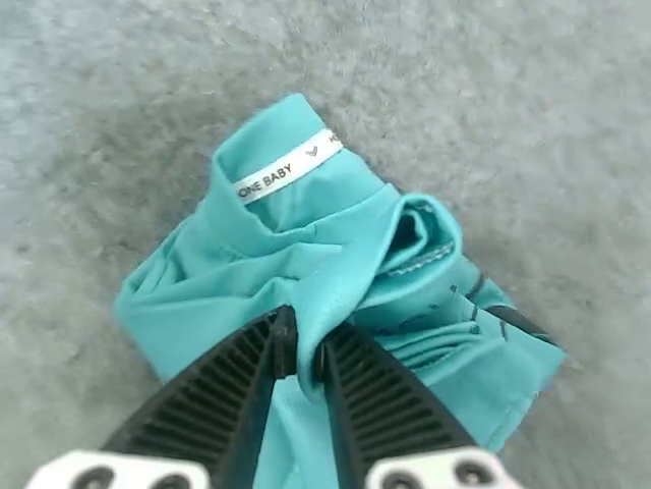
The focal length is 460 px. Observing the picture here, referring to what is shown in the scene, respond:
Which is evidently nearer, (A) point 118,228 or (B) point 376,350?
(B) point 376,350

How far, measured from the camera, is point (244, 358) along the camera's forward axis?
4.23 inches

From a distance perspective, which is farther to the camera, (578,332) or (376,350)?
(578,332)

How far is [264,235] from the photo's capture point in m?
0.159

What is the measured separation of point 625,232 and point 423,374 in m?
0.133

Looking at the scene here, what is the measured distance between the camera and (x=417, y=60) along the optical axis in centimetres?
20.7

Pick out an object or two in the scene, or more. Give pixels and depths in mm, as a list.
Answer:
- teal shirt (306, 225): 164 mm

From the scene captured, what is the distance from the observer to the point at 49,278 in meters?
0.192

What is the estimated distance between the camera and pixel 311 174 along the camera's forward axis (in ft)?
0.550

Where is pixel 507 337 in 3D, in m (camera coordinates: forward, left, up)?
(0.148, -0.056, -0.030)

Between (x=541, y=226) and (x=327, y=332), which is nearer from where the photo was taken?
(x=327, y=332)

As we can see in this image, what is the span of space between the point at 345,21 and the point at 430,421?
17.7 centimetres

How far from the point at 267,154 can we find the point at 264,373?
0.288 ft

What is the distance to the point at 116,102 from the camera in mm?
196

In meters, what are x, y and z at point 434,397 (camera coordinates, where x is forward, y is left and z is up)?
(0.095, -0.021, -0.031)

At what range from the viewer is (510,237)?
0.208 m

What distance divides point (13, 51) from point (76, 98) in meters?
0.034

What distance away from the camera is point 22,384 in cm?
19.0
